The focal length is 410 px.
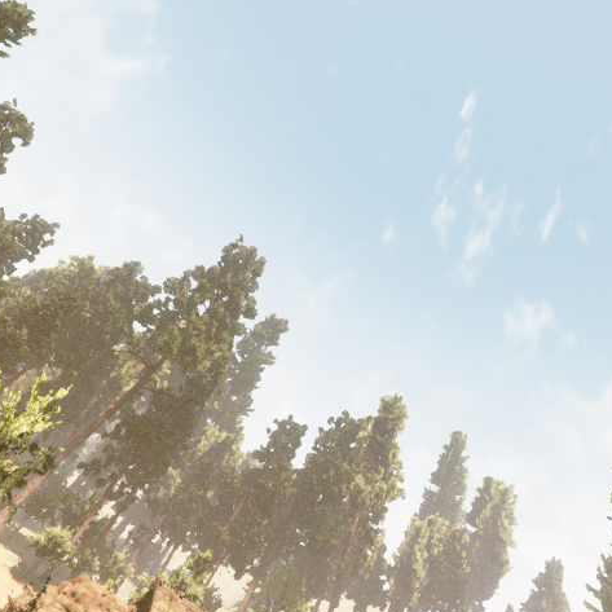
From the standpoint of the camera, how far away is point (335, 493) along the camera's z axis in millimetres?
76478

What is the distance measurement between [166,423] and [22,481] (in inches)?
1376

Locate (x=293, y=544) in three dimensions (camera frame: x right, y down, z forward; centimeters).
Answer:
(-185, 4381, 8286)

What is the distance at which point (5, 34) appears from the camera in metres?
39.7

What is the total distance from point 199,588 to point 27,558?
116ft

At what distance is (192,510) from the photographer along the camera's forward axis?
76127mm

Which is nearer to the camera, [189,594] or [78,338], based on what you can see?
[189,594]

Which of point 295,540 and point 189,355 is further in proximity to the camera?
point 295,540

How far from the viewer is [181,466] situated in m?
74.0

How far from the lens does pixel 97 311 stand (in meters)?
68.1

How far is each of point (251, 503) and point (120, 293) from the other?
42038mm

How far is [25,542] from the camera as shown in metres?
70.9

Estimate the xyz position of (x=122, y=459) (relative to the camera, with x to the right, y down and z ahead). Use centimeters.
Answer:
(-2502, 2072, 6206)

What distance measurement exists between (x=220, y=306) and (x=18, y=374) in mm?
29410

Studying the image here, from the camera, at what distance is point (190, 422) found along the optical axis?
6854 cm

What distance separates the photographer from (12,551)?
59.1 metres

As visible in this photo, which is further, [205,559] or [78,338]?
[78,338]

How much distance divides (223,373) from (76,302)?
24.1 m

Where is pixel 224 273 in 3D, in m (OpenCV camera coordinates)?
(-14.41, -6.44, 76.34)

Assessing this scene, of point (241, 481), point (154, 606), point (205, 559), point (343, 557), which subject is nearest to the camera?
point (154, 606)

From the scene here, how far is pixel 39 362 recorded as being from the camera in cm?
7112

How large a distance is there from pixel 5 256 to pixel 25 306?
1274cm

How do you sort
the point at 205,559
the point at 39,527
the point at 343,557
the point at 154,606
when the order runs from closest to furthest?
the point at 154,606, the point at 205,559, the point at 343,557, the point at 39,527
